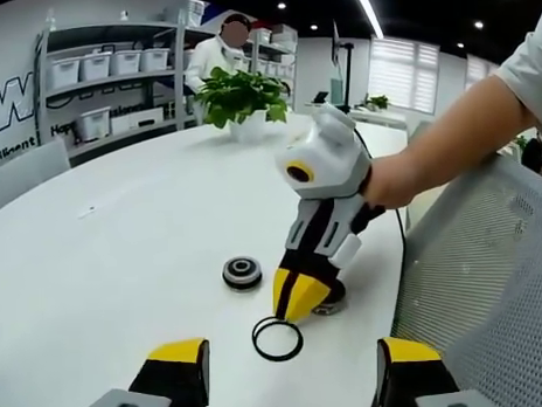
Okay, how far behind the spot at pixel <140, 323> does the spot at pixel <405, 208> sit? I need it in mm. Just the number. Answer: 232
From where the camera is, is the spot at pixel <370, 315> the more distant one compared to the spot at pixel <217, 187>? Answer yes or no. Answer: no
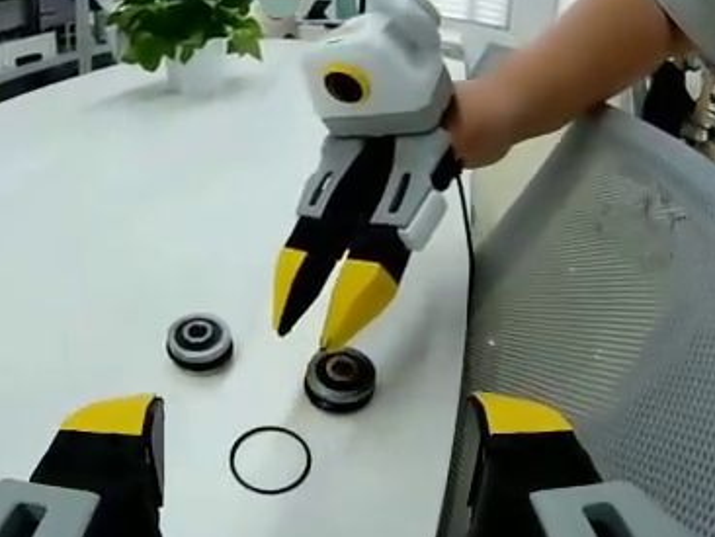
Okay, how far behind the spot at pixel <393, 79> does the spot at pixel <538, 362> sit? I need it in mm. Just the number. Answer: 59
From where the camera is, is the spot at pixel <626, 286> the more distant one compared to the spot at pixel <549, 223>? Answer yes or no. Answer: no
